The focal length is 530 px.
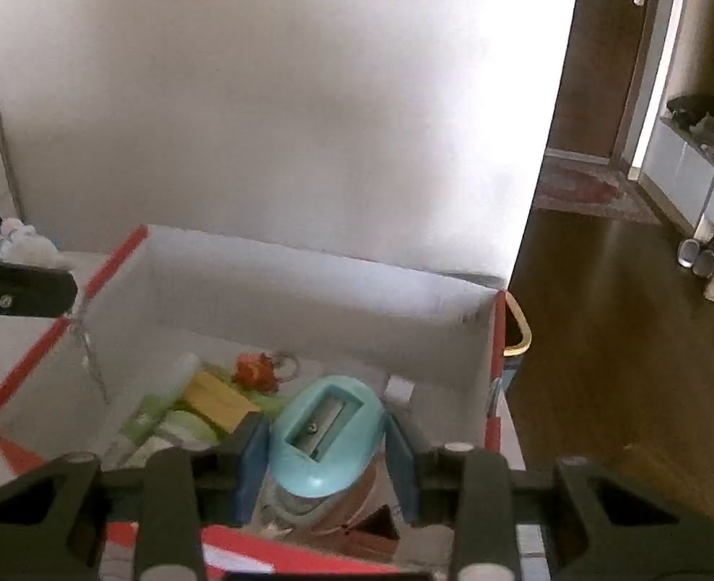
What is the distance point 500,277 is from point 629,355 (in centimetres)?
62.4

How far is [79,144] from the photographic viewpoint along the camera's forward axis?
1.100m

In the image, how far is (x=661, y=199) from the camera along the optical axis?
7.816ft

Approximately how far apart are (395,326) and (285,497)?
0.156 meters

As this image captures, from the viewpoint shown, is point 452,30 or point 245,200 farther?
point 245,200

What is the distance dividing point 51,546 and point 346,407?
93 mm

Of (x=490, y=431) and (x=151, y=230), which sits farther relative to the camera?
(x=151, y=230)

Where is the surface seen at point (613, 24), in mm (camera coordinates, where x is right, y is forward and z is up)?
(1314, 2269, 1343)

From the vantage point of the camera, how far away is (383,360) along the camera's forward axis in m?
0.423

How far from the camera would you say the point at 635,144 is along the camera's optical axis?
252.6 cm

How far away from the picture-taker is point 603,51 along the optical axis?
92.99 inches

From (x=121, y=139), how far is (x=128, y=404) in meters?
0.904

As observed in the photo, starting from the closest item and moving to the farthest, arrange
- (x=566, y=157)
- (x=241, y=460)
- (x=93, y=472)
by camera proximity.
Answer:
(x=93, y=472) < (x=241, y=460) < (x=566, y=157)

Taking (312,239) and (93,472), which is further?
(312,239)

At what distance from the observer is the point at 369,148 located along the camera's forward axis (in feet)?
3.698

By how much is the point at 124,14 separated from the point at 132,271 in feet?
2.723

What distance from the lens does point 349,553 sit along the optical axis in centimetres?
27.1

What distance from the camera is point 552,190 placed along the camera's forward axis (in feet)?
7.817

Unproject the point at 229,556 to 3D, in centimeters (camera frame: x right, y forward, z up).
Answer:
(-6.2, 23.9, -13.1)

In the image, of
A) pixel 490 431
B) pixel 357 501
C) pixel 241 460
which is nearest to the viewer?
pixel 241 460

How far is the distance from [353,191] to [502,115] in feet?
1.217

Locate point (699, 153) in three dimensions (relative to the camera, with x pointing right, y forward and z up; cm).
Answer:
(157.2, 204.3, 62.5)

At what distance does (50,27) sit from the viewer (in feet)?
3.018
